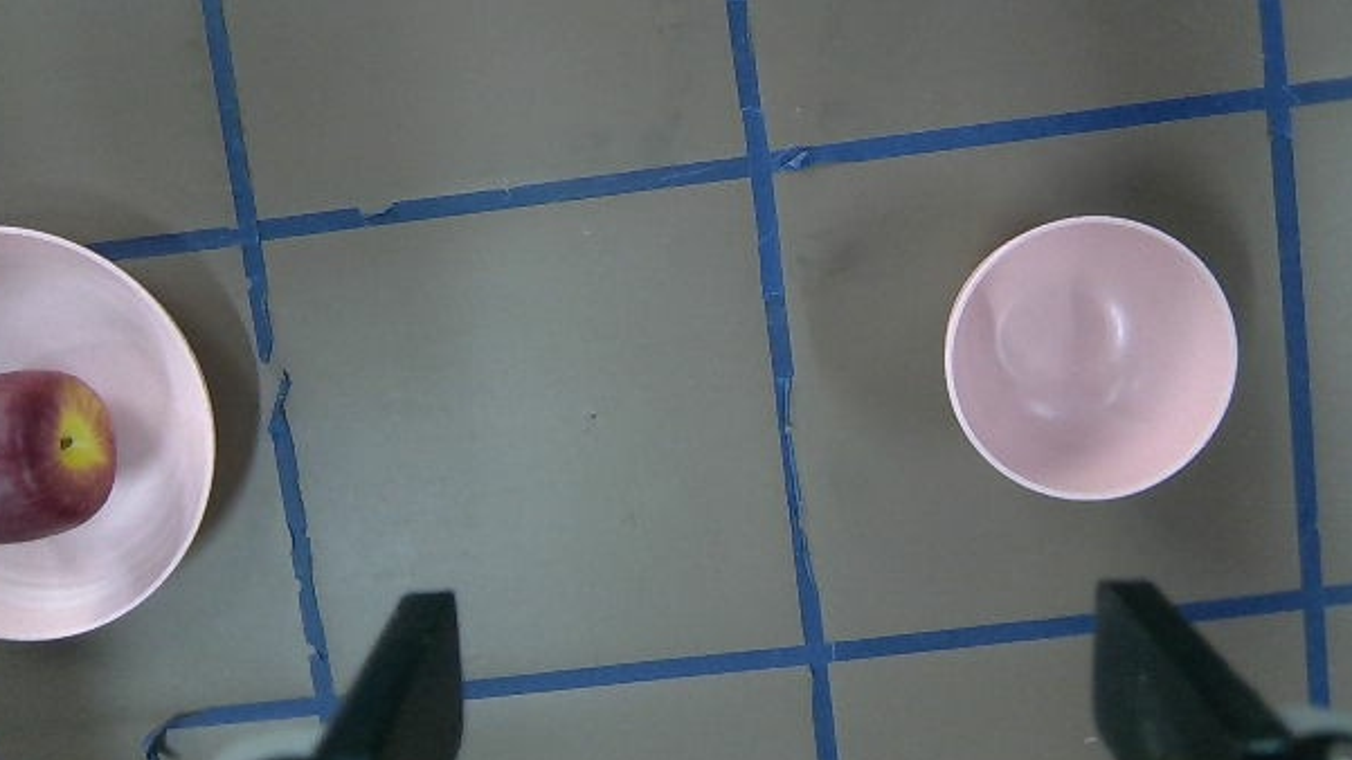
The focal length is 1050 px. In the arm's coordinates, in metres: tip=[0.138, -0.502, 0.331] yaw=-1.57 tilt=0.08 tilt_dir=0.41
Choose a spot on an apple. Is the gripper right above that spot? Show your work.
Apple: at (41, 432)
Going straight down, the gripper lands at: (748, 336)
Gap right in the image ≈ -0.298 m
Gap up in the image ≈ -0.028 m
Image right, in the arm's axes = (cos(yaw), sin(yaw)) = (cos(-1.57), sin(-1.57)) = (0.001, -1.000)
Image up, in the arm's axes = (-sin(yaw), cos(yaw)) = (1.000, 0.001)
Move = gap right × image right + gap up × image up = -0.298 × (0.001, -1.000) + (-0.028) × (1.000, 0.001) = (-0.028, 0.298) m
Target = tip + move = (0.138, -0.502) + (-0.028, 0.298) = (0.110, -0.204) m
Distance to move = √((-0.028)² + 0.298²) = 0.299 m
Lined up (within 0.02 m)? 0.299 ≥ 0.02, so no
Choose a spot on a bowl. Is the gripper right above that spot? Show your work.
Bowl: at (1089, 349)
Going straight down, the gripper lands at: (748, 336)
Gap right in the image ≈ 0.156 m
Gap up in the image ≈ -0.009 m
Image right, in the arm's axes = (cos(yaw), sin(yaw)) = (cos(-1.57), sin(-1.57)) = (0.001, -1.000)
Image up, in the arm's axes = (-sin(yaw), cos(yaw)) = (1.000, 0.001)
Move = gap right × image right + gap up × image up = 0.156 × (0.001, -1.000) + (-0.009) × (1.000, 0.001) = (-0.009, -0.156) m
Target = tip + move = (0.138, -0.502) + (-0.009, -0.156) = (0.129, -0.658) m
Distance to move = √((-0.009)² + (-0.156)²) = 0.156 m
Lined up (within 0.02 m)? 0.156 ≥ 0.02, so no
